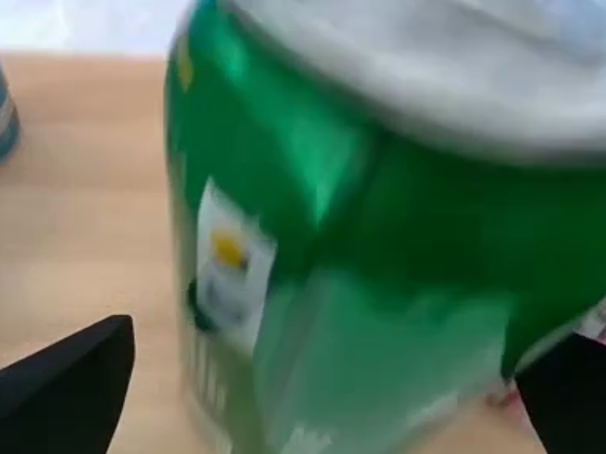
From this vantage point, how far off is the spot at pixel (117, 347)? Looks like 9.5 cm.
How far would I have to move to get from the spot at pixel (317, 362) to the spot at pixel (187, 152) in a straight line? Around 3.2 cm.
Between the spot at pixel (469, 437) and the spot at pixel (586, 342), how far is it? Best guess: 6.7 cm.
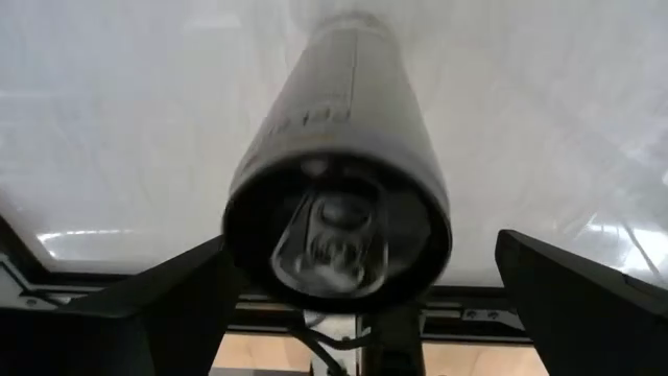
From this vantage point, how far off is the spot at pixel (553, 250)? Looks like 9.1 cm.
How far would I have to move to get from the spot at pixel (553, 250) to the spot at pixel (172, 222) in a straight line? Around 28.6 cm.
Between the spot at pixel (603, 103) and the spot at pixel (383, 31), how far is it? Best guess: 14.4 cm.
